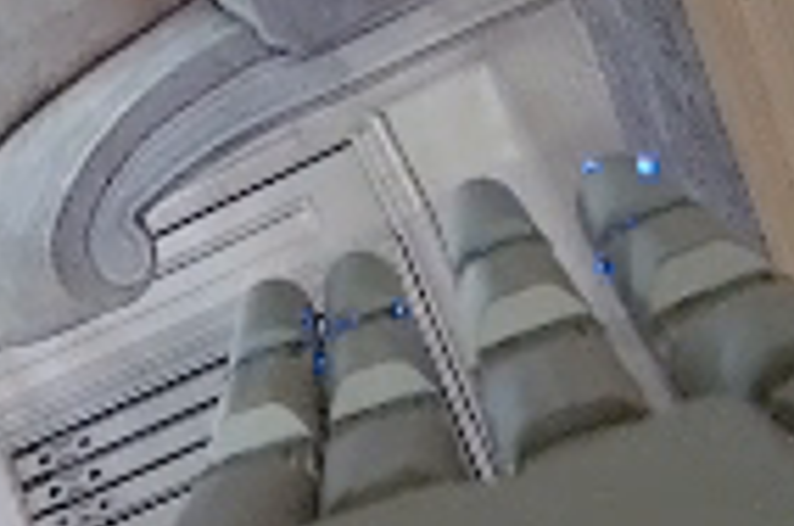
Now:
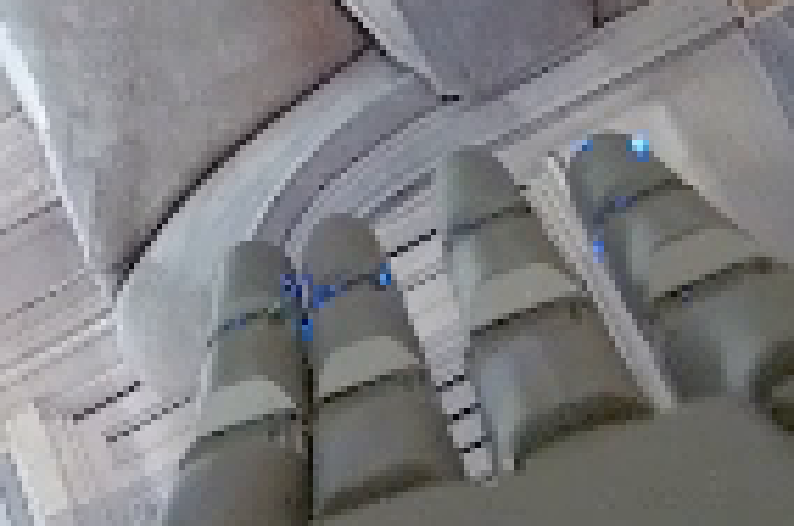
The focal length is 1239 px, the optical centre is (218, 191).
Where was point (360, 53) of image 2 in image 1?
out of view
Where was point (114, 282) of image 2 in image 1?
out of view
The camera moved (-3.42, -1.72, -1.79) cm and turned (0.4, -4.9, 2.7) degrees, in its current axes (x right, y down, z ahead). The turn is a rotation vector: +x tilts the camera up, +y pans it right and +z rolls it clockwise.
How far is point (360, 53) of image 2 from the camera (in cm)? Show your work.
In image 1: out of view, so can't triangulate
Depth by eye ~ 56.6 cm
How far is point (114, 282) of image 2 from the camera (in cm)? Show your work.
In image 1: out of view, so can't triangulate
Depth by eye ~ 58.6 cm
